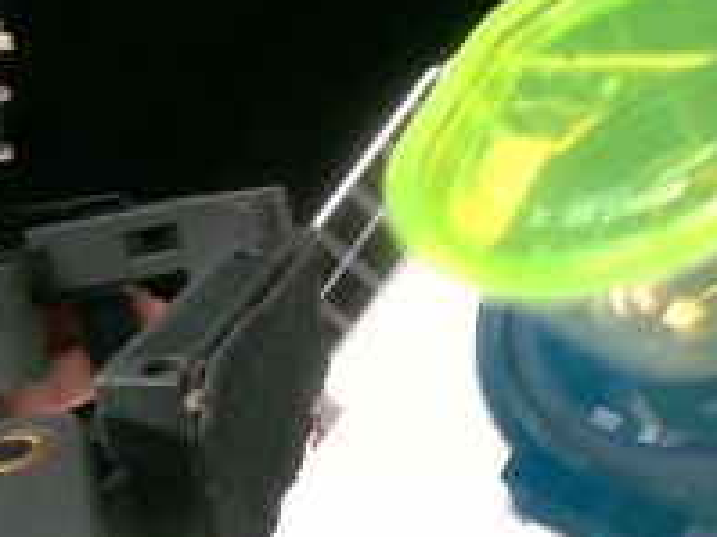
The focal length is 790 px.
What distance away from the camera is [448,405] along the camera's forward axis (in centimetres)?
59.2

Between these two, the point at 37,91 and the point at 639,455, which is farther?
the point at 37,91

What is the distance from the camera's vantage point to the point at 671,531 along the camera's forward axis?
0.15m

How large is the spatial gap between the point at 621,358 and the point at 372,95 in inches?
48.04

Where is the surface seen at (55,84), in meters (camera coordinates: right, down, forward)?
(-0.379, -0.237, 1.084)

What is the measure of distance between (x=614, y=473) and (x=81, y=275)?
0.16 m

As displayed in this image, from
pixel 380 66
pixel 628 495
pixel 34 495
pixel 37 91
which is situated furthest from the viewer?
pixel 380 66

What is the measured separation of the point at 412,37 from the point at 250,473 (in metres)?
1.37

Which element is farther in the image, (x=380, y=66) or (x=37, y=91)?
(x=380, y=66)

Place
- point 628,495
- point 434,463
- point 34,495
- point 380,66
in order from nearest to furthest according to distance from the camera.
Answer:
point 34,495, point 628,495, point 434,463, point 380,66

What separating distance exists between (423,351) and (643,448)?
0.48 metres

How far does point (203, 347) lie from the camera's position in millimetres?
73

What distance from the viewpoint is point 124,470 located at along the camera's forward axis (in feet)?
0.23

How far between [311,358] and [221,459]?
0.03 metres

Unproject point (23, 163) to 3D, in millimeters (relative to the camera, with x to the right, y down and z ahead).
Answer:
(-418, -135, 1091)

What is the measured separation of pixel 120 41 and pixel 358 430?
710mm

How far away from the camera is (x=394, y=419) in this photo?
2.034ft

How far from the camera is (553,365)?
19.8cm

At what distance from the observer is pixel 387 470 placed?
59.5cm

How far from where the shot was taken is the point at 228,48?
119.7 cm

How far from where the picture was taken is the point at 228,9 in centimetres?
118.1

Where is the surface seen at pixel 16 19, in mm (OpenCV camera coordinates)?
(-409, -305, 1038)

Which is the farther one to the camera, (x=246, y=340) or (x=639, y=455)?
(x=639, y=455)
